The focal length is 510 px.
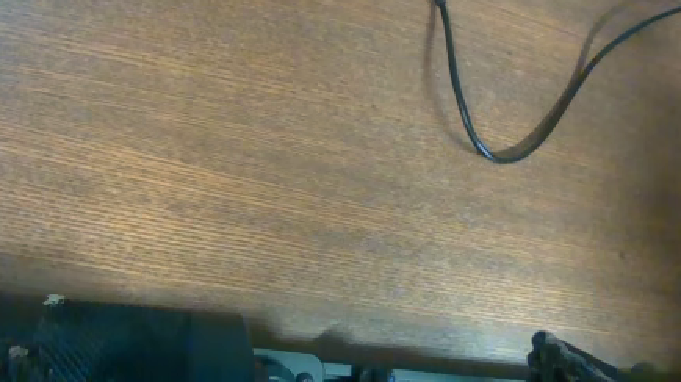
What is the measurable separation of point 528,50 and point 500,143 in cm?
8.0

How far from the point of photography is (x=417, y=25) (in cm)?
35.6

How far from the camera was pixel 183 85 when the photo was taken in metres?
0.29

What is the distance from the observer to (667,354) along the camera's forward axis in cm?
38.9

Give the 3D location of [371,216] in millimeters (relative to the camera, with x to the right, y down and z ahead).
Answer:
(18, 16, 318)

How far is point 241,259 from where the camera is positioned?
284 millimetres

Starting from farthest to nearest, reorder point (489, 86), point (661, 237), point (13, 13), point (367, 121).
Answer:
point (661, 237) → point (489, 86) → point (367, 121) → point (13, 13)

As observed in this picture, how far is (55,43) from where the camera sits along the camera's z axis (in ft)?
0.87

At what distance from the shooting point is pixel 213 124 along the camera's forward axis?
29.0 cm

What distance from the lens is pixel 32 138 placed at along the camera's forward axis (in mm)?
252

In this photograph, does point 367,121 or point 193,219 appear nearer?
point 193,219

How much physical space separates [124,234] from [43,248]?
4.0 cm

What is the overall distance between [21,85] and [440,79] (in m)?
0.26

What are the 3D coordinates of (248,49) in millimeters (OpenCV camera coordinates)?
(-57, -87, 306)

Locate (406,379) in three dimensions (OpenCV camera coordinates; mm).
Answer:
(38, 110, 301)

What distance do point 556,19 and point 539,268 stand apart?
19.3cm

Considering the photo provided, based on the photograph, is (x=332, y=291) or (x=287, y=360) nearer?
(x=287, y=360)

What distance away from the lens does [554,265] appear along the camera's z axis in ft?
1.20

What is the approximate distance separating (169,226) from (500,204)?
0.715ft

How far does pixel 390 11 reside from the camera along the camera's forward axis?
0.35 metres

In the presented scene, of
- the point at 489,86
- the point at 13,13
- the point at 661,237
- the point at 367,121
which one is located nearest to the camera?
the point at 13,13

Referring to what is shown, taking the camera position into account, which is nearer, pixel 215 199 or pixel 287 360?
pixel 287 360

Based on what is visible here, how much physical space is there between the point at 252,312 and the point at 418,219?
0.395 feet
